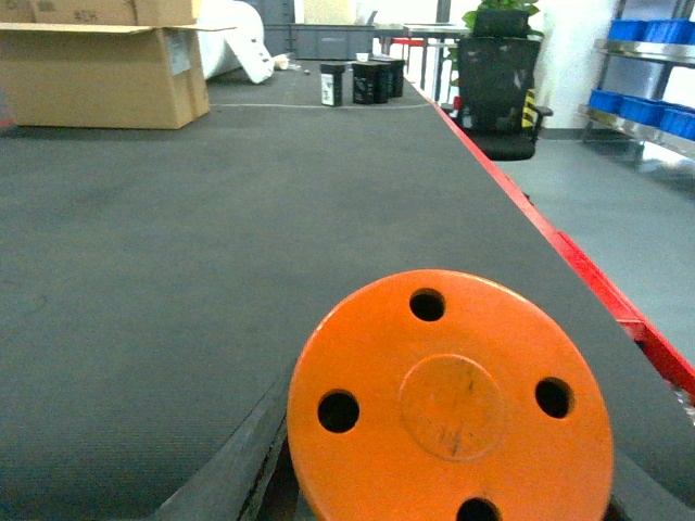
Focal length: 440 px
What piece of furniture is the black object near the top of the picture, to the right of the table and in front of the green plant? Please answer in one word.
Chair
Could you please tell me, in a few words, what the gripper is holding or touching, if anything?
A round orange object with holes
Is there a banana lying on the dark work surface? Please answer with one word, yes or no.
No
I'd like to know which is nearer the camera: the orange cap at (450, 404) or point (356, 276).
orange cap at (450, 404)
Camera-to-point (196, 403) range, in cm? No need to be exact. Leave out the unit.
37
